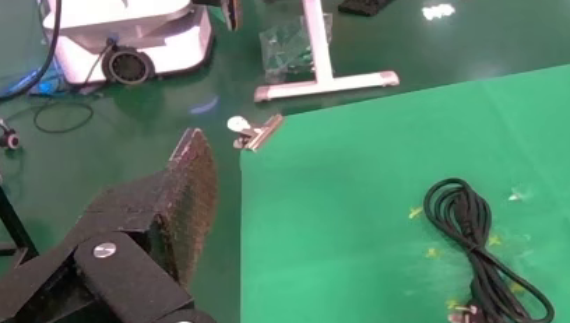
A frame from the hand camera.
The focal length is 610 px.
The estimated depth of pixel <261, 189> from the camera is 68.2 centimeters.
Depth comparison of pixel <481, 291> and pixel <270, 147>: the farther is pixel <270, 147>.
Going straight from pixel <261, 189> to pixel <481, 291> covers 26.6 centimeters.
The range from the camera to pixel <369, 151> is 70.7 centimeters.
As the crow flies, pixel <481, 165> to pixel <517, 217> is 8.7 centimeters.
